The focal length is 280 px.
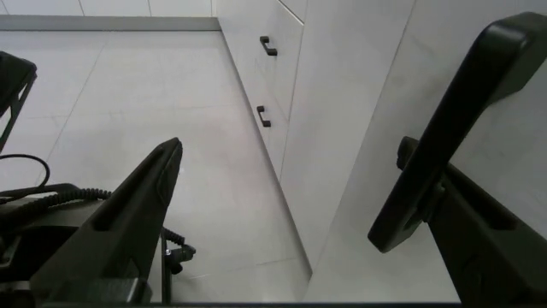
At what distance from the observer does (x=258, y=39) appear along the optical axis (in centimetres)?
87.0

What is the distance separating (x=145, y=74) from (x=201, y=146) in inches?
26.09

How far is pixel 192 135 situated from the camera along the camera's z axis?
3.605 feet

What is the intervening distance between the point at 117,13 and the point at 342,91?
1882 mm

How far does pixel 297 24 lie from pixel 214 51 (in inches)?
48.91

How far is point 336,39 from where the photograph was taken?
1.333 ft

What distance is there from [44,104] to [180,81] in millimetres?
588

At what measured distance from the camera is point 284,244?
0.767 m

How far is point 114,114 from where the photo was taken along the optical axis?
117.0 centimetres

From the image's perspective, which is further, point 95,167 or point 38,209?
point 95,167

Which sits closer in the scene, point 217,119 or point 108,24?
point 217,119

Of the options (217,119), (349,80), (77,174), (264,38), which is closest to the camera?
(349,80)

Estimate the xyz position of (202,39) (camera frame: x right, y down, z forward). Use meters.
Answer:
(-0.435, -0.730, 1.789)

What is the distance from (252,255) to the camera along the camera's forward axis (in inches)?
29.20

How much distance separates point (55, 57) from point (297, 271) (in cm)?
172.1

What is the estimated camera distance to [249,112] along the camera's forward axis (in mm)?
1232

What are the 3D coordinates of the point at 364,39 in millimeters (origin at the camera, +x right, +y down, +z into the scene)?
(115, -138, 338)

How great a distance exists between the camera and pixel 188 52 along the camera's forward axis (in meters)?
1.645

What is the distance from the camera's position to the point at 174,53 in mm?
1627

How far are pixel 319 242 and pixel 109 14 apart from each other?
192.7 centimetres

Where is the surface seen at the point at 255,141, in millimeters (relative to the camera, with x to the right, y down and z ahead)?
(-57, -44, 1088)

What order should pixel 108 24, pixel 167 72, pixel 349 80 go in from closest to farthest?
pixel 349 80, pixel 167 72, pixel 108 24

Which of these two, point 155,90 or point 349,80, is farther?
point 155,90
